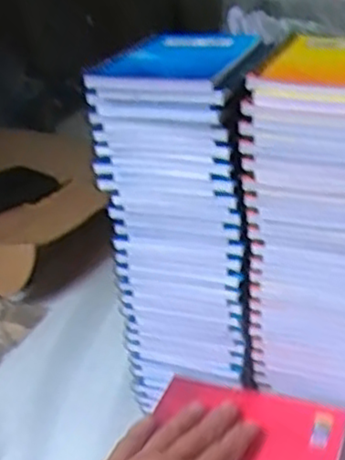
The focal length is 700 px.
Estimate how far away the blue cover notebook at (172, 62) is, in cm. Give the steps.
Edges: (84, 83), (262, 41)
Physical span ≈ 12.0 cm
Apparent span = sqrt((262 - 84)^2 + (83 - 41)^2) = 183 px
Distance = focal length * physical span / apparent span = 700 * 12.0 / 183 = 45.9 cm
